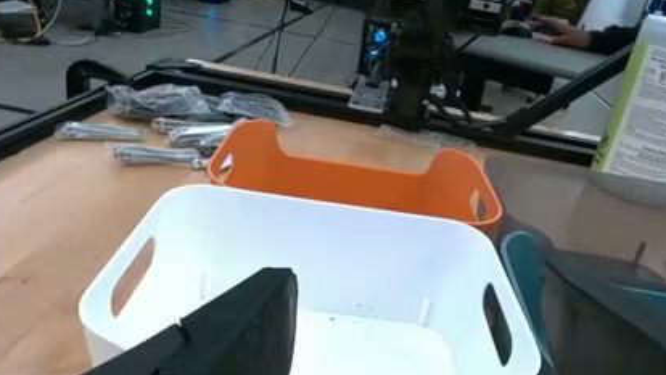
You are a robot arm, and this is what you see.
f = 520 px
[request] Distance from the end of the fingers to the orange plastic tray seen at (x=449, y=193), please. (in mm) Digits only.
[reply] 350
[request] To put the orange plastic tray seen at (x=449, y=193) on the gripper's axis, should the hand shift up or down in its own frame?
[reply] down
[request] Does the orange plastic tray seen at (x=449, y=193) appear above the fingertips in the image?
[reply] yes
